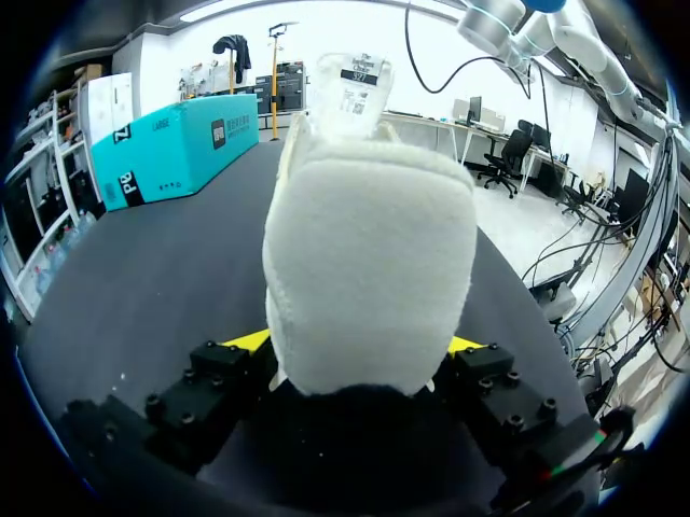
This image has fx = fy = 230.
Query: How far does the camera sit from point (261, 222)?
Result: Around 9 in
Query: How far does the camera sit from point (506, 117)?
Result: Around 99 in
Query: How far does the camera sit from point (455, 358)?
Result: Around 3 in
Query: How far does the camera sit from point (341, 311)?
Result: Around 2 in
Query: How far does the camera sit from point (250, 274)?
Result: Around 7 in
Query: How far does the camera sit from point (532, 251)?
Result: Around 59 in
